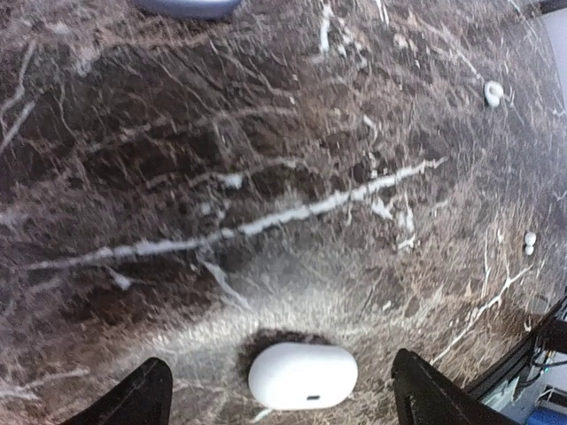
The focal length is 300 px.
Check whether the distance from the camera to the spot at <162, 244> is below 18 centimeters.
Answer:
yes
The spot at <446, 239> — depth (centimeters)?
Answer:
approximately 21.7 centimeters
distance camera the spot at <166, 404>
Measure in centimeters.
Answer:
approximately 9.2 centimeters
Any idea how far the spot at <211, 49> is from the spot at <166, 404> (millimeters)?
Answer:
approximately 160 millimeters
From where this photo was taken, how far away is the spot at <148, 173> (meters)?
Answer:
approximately 0.129 meters
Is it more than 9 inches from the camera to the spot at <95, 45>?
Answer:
no
